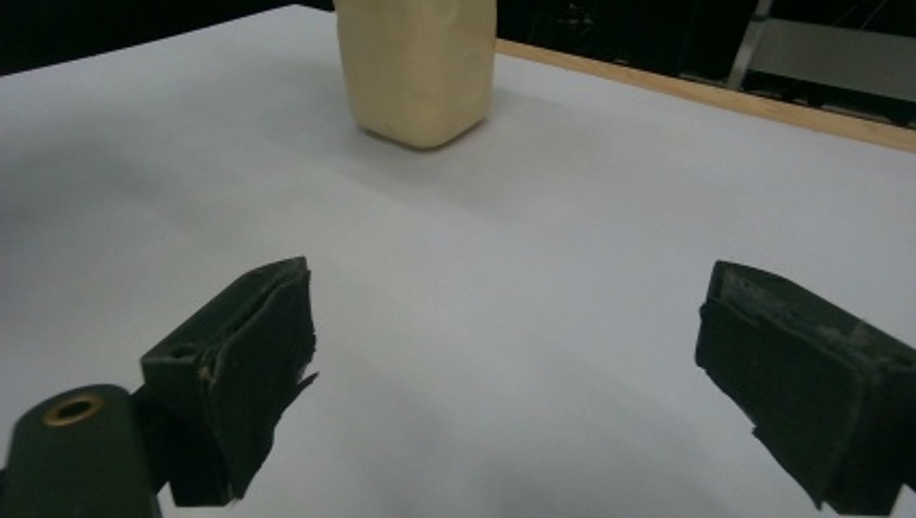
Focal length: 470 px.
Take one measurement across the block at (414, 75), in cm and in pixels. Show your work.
Real span ≈ 9.9 cm
Edge pixels: (344, 75), (493, 75)
Span in the image = 493 − 344 = 149 px
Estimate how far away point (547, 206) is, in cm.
26.9
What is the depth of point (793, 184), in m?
0.284
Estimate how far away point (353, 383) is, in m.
0.182
